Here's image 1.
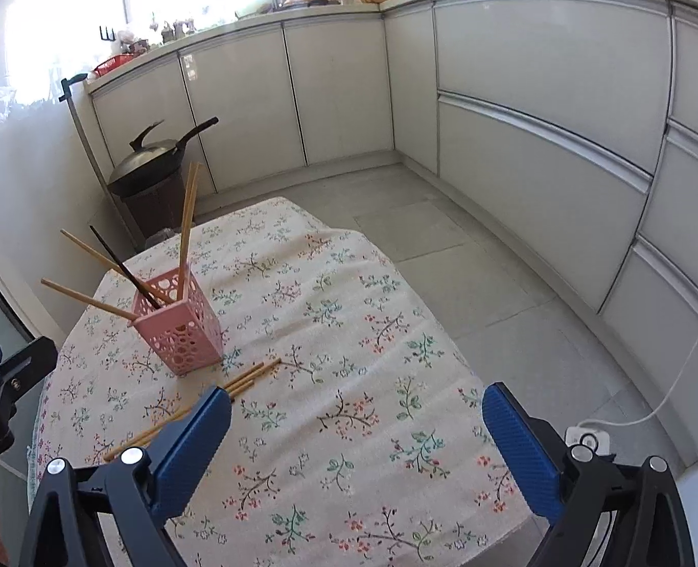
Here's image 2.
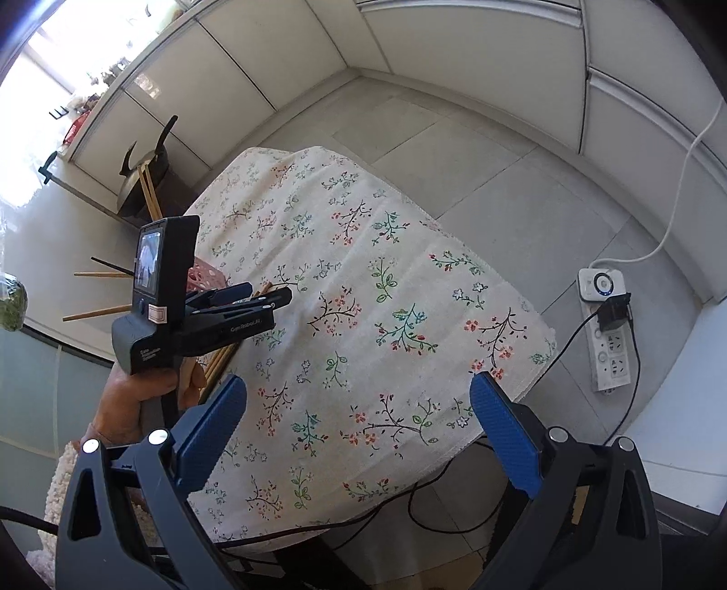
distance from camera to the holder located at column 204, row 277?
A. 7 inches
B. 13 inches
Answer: B
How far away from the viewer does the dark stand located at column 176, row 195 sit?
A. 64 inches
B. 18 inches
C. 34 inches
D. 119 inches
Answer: C
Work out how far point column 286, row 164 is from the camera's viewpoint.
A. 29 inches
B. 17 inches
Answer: B
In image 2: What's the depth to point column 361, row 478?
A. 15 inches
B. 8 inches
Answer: B
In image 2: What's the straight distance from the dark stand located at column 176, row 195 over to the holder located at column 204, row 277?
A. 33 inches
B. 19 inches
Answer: A
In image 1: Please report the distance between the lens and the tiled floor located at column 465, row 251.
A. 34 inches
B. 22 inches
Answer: A
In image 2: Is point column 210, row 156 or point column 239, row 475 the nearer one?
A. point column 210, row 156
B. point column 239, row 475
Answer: B
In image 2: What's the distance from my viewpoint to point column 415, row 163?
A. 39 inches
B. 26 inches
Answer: B
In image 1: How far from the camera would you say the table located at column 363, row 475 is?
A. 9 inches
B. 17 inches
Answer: A
